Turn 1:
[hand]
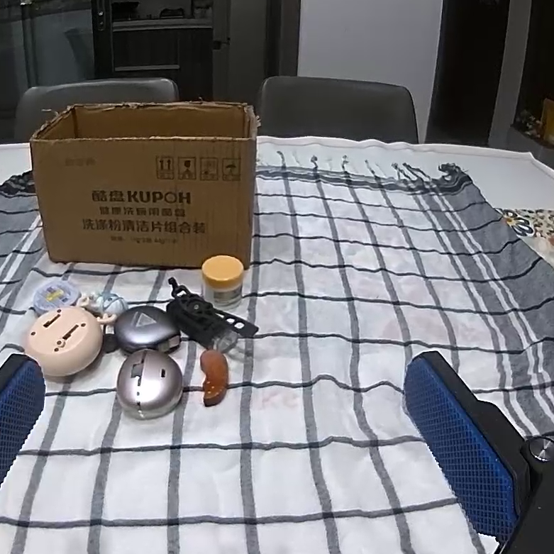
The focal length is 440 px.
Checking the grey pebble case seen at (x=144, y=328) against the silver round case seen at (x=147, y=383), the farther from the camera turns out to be the grey pebble case.
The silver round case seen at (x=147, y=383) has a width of 5.2 cm.
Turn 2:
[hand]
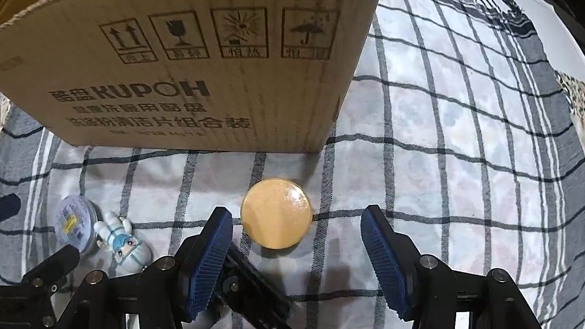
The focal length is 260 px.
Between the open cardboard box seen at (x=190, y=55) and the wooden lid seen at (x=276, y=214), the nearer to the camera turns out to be the open cardboard box.
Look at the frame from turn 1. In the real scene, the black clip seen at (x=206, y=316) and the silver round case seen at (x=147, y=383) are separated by 8.8 cm, point to point.
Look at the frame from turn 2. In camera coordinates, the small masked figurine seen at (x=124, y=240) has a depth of 14.1 cm.
